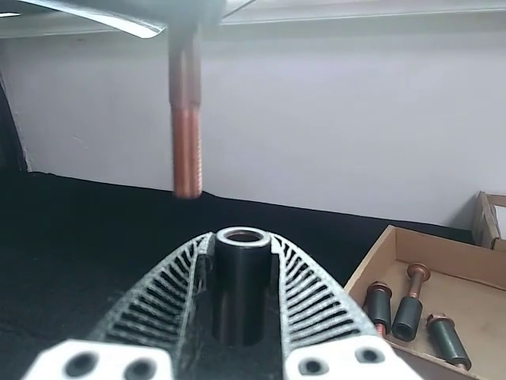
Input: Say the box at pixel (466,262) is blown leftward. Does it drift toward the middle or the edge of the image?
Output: the middle
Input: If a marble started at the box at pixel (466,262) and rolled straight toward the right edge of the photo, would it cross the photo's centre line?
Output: no
